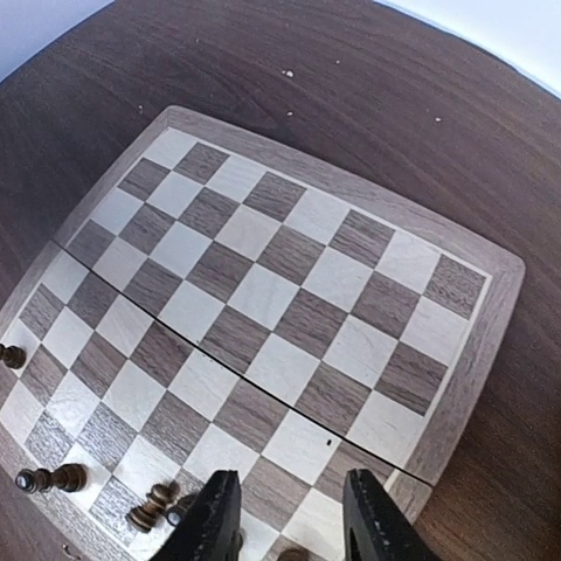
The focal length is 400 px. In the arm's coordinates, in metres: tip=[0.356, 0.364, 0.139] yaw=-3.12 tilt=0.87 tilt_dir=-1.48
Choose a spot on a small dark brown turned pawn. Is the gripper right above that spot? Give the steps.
Small dark brown turned pawn: pixel (13, 357)
Spot straight below the gripper: (309, 473)
Error right in the image ≈ -0.184 m
Error up in the image ≈ 0.057 m
Image right, in the arm's axes = (cos(yaw), sin(yaw)) = (cos(-3.12), sin(-3.12)) = (-1.000, -0.022)
Image up, in the arm's axes = (-sin(yaw), cos(yaw)) = (0.022, -1.000)
Move = error right × image right + error up × image up = -0.184 × (-1.000, -0.022) + 0.057 × (0.022, -1.000) = (0.185, -0.053) m
Goal = tip + move = (0.356, 0.364) + (0.185, -0.053) = (0.541, 0.311) m
Length of the move = √(0.185² + (-0.053)²) = 0.192 m
Lined up (within 0.02 m)? 0.192 ≥ 0.02, so no
